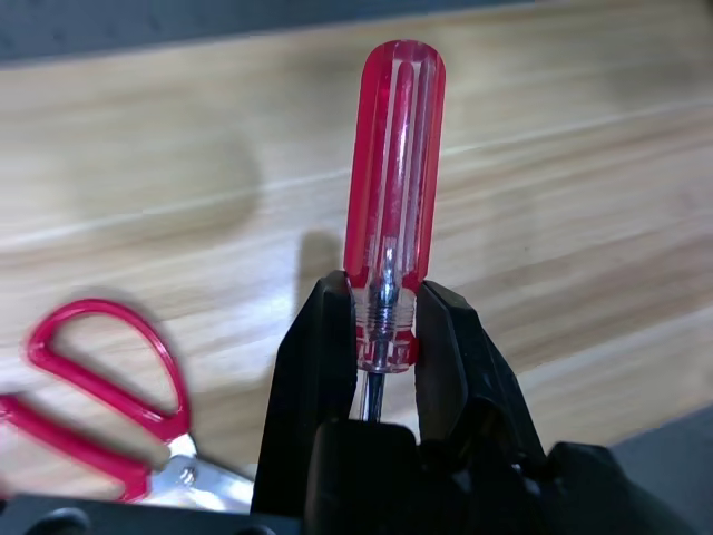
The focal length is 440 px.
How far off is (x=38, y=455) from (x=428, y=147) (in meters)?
0.220

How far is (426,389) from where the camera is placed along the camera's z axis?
4.06 inches

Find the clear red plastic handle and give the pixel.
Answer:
[392,200]

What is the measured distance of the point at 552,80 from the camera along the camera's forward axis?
28.4 cm

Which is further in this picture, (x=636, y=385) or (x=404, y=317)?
(x=636, y=385)

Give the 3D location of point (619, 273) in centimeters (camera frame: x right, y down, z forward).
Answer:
(16.1, 0.3, 26.3)

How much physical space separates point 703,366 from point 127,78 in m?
0.373

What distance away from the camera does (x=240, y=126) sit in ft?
0.823

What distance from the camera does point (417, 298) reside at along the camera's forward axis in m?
0.117

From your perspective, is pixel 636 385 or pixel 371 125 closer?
pixel 371 125

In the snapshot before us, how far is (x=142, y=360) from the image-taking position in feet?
0.711

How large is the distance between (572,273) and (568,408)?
77 millimetres

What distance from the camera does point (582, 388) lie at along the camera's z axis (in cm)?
24.3

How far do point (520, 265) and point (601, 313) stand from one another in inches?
2.18

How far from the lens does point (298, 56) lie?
0.265 metres

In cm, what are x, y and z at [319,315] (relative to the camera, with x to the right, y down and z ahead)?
(-0.7, 1.0, 9.5)

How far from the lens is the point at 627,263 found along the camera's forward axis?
265mm

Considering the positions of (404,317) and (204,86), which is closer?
(404,317)
